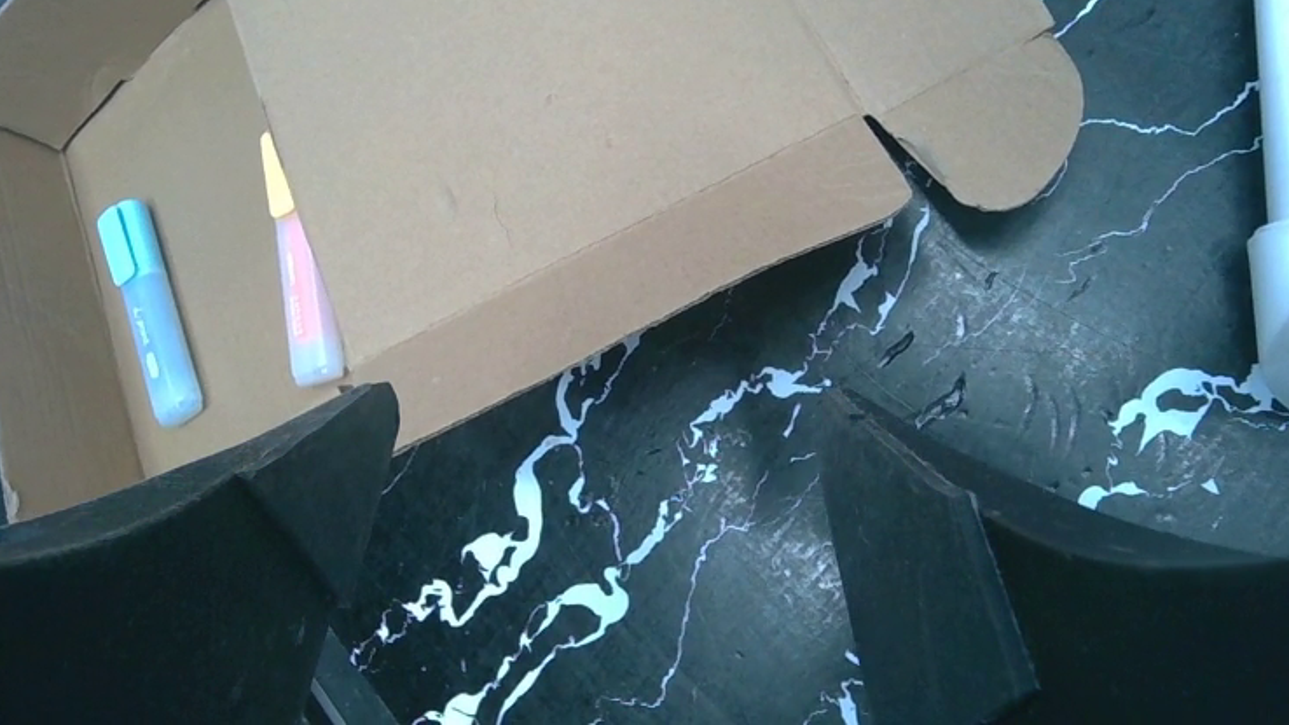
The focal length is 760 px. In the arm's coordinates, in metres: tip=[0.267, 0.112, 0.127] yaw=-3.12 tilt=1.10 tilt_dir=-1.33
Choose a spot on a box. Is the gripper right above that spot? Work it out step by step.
Box: at (563, 77)
Going straight down, the gripper lands at: (748, 422)
Gap right in the picture ≈ -0.048 m
Gap up in the picture ≈ 0.114 m
Picture right, in the arm's axes = (cos(yaw), sin(yaw)) = (cos(-3.12), sin(-3.12)) = (-1.000, -0.022)
Picture up, in the arm's axes = (-sin(yaw), cos(yaw)) = (0.022, -1.000)
Move = gap right · picture right + gap up · picture up = -0.048 · (-1.000, -0.022) + 0.114 · (0.022, -1.000) = (0.051, -0.113) m
Target = tip + move = (0.267, 0.112) + (0.051, -0.113) = (0.318, -0.001) m
Distance to move = √(0.051² + (-0.113)²) = 0.124 m
Lined up (within 0.02 m)? 0.124 ≥ 0.02, so no
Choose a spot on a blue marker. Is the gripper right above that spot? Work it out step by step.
Blue marker: at (126, 226)
Going straight down, the gripper lands at: (748, 422)
Gap right in the picture ≈ -0.302 m
Gap up in the picture ≈ 0.102 m
Picture right, in the arm's axes = (cos(yaw), sin(yaw)) = (cos(-3.12), sin(-3.12)) = (-1.000, -0.022)
Picture up, in the arm's axes = (-sin(yaw), cos(yaw)) = (0.022, -1.000)
Move = gap right · picture right + gap up · picture up = -0.302 · (-1.000, -0.022) + 0.102 · (0.022, -1.000) = (0.304, -0.095) m
Target = tip + move = (0.267, 0.112) + (0.304, -0.095) = (0.571, 0.017) m
Distance to move = √(0.304² + (-0.095)²) = 0.318 m
Lined up (within 0.02 m)? 0.318 ≥ 0.02, so no
